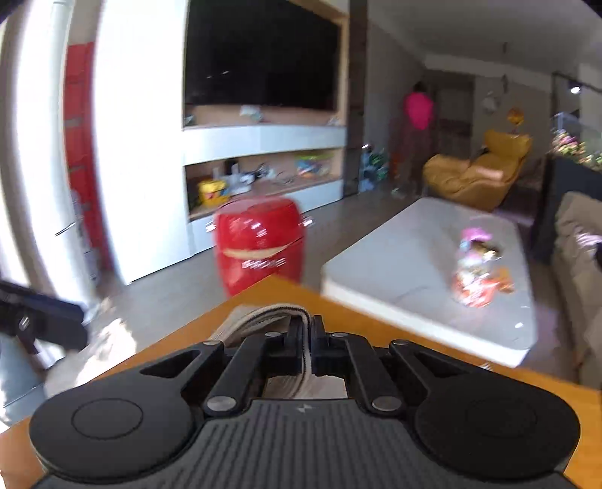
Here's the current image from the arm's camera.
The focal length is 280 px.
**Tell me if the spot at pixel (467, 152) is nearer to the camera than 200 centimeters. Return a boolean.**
False

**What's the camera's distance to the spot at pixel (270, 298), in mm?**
423 millimeters

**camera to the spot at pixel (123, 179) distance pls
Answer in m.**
1.206 meters

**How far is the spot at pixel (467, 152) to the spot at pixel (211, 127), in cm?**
517.9 centimeters

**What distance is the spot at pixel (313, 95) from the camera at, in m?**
2.152 meters

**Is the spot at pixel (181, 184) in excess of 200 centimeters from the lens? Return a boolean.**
False

